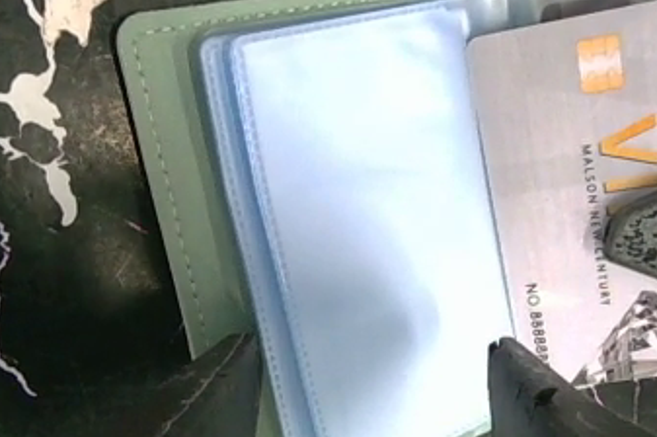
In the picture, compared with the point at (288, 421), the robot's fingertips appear higher.
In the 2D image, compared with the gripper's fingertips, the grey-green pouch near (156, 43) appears higher.
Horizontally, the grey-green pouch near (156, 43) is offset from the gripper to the left.
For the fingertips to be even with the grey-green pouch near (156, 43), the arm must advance 35 millimeters.
